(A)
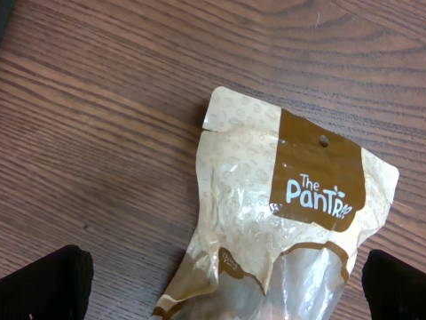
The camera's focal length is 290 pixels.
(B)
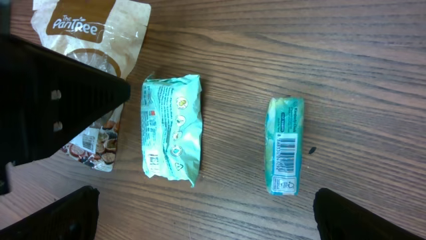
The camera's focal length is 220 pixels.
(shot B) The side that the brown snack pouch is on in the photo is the left.
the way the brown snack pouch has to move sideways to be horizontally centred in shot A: left.
